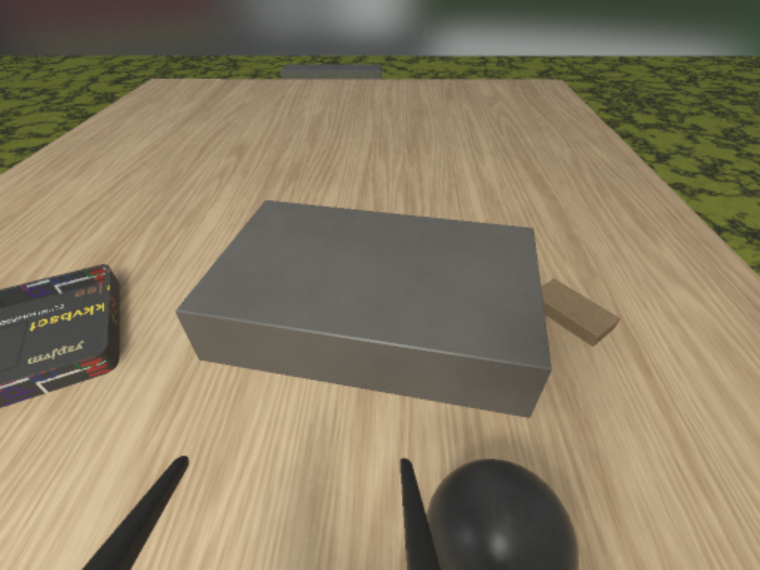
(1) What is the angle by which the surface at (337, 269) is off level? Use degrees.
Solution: about 0°
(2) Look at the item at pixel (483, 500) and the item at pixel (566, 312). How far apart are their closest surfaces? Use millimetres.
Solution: about 121 millimeters
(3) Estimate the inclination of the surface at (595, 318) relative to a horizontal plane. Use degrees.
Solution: about 0°
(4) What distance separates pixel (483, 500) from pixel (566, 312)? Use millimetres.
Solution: about 166 millimeters
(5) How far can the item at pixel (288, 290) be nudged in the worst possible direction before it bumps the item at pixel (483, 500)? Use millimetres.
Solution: about 45 millimeters
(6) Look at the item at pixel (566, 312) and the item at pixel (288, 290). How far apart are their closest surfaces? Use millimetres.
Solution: about 4 millimeters
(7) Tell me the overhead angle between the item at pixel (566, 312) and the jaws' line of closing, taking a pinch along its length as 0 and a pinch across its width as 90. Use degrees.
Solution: about 53°
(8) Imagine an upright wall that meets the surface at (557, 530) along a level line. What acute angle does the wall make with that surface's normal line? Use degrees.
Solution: about 35°
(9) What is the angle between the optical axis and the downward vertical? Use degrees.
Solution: about 48°
